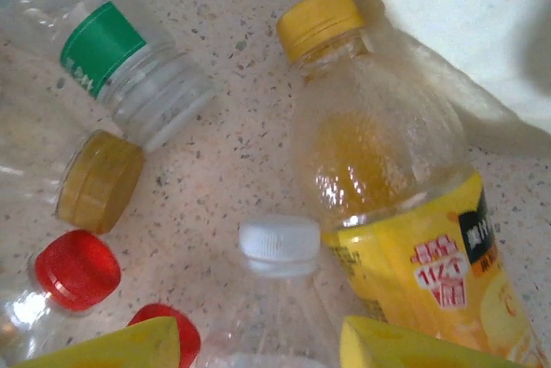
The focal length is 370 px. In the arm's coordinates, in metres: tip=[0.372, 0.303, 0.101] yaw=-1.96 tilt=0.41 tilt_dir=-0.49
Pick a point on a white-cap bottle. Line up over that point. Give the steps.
White-cap bottle: pixel (279, 245)
Going straight down, the gripper lands at: (250, 260)
Gap right in the image ~ 0.009 m
Gap up in the image ~ 0.015 m
Image right, in the arm's axes = (cos(yaw), sin(yaw)) = (cos(-1.96), sin(-1.96)) = (-0.379, -0.925)
Image up, in the arm's axes = (-sin(yaw), cos(yaw)) = (0.925, -0.379)
Move = gap right * image right + gap up * image up = 0.009 * (-0.379, -0.925) + 0.015 * (0.925, -0.379) = (0.010, -0.014) m
New position = tip + move = (0.372, 0.303) + (0.010, -0.014) = (0.382, 0.289) m
Length of the move = sqrt(0.010**2 + (-0.014)**2) = 0.017 m
Lined up already (within 0.02 m)? 0.017 < 0.02, so yes
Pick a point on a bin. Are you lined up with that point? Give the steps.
Bin: pixel (476, 35)
Going straight down, the gripper lands at: (250, 260)
Gap right in the image ~ 0.070 m
Gap up in the image ~ 0.084 m
Image right, in the arm's axes = (cos(yaw), sin(yaw)) = (cos(-1.96), sin(-1.96)) = (-0.379, -0.925)
Image up, in the arm's axes = (-sin(yaw), cos(yaw)) = (0.925, -0.379)
Move = gap right * image right + gap up * image up = 0.070 * (-0.379, -0.925) + 0.084 * (0.925, -0.379) = (0.051, -0.097) m
New position = tip + move = (0.372, 0.303) + (0.051, -0.097) = (0.423, 0.206) m
Length of the move = sqrt(0.051**2 + (-0.097)**2) = 0.110 m
Lined up (within 0.02 m)? 0.110 >= 0.02, so no
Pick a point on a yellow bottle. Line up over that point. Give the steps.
Yellow bottle: pixel (392, 204)
Going straight down, the gripper lands at: (250, 260)
Gap right in the image ~ 0.045 m
Gap up in the image ~ 0.032 m
Image right, in the arm's axes = (cos(yaw), sin(yaw)) = (cos(-1.96), sin(-1.96)) = (-0.379, -0.925)
Image up, in the arm's axes = (-sin(yaw), cos(yaw)) = (0.925, -0.379)
Move = gap right * image right + gap up * image up = 0.045 * (-0.379, -0.925) + 0.032 * (0.925, -0.379) = (0.013, -0.054) m
New position = tip + move = (0.372, 0.303) + (0.013, -0.054) = (0.385, 0.249) m
Length of the move = sqrt(0.013**2 + (-0.054)**2) = 0.056 m
Lined up already (within 0.02 m)? 0.056 >= 0.02, so no
